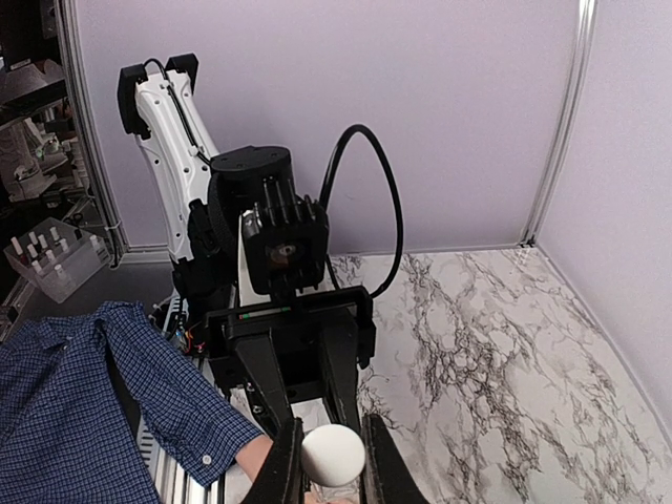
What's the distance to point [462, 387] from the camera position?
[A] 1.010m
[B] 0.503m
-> [B]
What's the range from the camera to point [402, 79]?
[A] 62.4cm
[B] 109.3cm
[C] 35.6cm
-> [A]
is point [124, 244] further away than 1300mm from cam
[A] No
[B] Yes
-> [A]
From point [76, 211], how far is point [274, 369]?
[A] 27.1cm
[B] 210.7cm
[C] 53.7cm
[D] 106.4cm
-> [D]
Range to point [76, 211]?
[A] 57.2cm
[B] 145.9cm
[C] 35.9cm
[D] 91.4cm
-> [D]
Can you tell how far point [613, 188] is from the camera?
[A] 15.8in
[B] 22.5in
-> [B]
